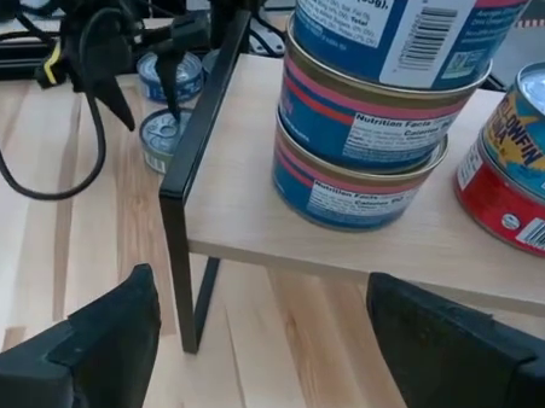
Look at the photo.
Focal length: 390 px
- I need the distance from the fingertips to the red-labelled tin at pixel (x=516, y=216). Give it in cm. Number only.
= 15.2
